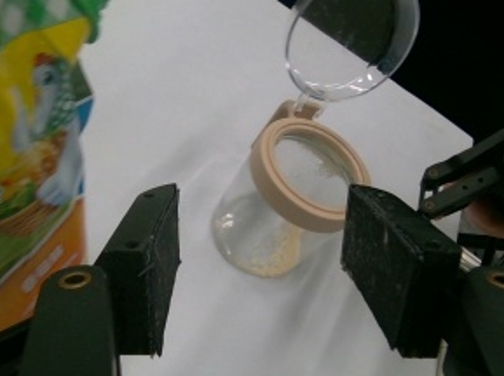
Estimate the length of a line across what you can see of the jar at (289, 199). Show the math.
True size ≈ 11.9 cm
Opposite edges: (247, 273), (330, 130)
Size in pixels = sqrt((330 - 247)^2 + (273 - 130)^2) = 165 px
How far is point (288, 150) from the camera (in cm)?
24.6
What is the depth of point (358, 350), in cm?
28.5
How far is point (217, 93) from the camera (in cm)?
38.1
